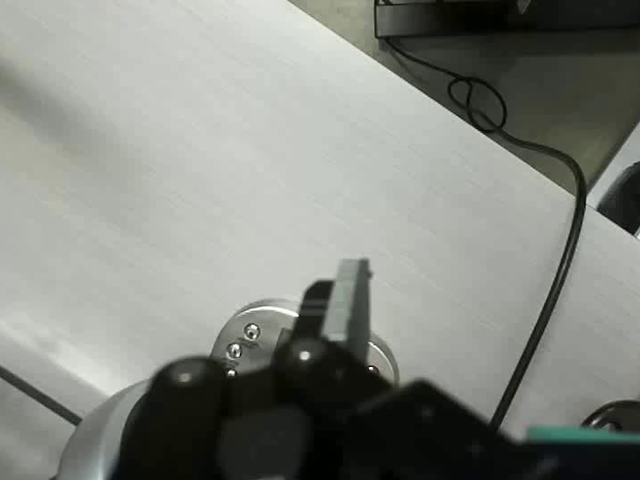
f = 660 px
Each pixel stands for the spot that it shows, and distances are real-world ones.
distance the spot at 184,385 to the spot at 123,324: 57.4 centimetres
the spot at 6,427 depth value: 64.3 centimetres
camera range to the spot at 123,324: 65.9 centimetres
range to the spot at 70,170: 64.5 centimetres
